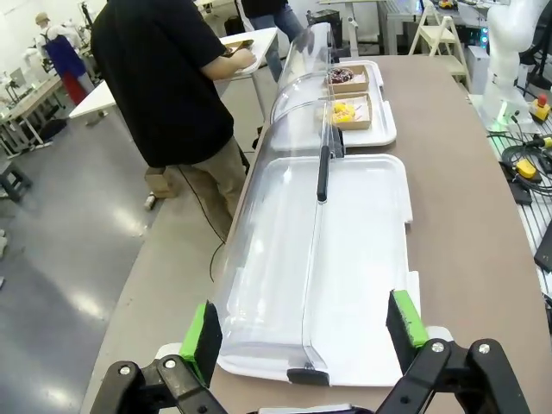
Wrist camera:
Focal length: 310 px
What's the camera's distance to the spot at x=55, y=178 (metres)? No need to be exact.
2.78m.
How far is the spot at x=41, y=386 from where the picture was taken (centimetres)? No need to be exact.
131cm.
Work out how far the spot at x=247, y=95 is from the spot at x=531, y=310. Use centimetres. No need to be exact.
276cm.
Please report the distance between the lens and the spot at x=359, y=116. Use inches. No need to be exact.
30in.
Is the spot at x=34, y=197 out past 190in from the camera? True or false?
False.
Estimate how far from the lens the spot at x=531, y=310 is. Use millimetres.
371mm.
